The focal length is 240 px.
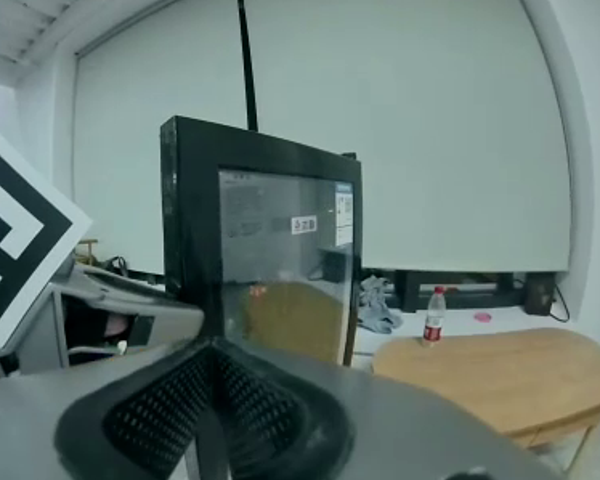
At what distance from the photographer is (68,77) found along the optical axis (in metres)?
1.178

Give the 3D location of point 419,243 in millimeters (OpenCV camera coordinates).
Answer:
(599, 23, 1244)

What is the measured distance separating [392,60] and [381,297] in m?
1.173

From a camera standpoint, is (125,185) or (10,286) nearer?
(10,286)

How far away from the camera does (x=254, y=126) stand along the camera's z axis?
1229 mm

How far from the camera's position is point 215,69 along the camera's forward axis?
1159mm

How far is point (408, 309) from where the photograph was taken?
1.319m

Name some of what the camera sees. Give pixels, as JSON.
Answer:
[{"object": "glass door", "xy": [291, 262]}]

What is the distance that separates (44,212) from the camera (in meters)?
0.061

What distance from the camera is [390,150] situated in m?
1.168

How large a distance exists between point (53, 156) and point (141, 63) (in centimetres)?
113.2

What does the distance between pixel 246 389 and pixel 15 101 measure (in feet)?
11.699

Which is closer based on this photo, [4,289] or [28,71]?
[4,289]

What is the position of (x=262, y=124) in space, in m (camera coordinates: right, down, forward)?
(-0.178, -0.626, 1.224)

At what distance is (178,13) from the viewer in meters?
1.083

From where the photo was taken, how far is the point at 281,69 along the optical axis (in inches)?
45.04

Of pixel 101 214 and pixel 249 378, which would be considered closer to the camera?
pixel 249 378

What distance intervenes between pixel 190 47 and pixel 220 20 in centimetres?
26.2
